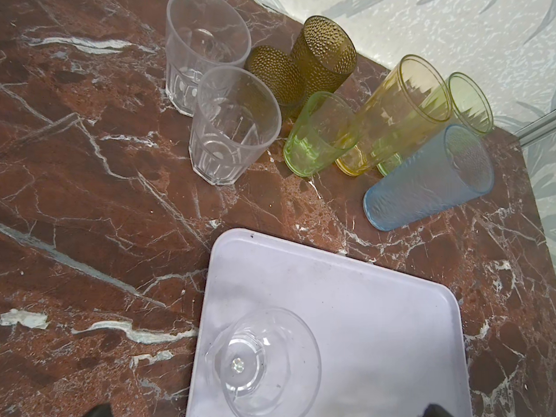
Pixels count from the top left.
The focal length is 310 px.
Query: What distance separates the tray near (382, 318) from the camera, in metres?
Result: roughly 0.404 meters
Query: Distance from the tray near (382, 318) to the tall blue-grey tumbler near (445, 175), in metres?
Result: roughly 0.181 meters
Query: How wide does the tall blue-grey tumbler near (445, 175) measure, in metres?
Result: roughly 0.073 meters
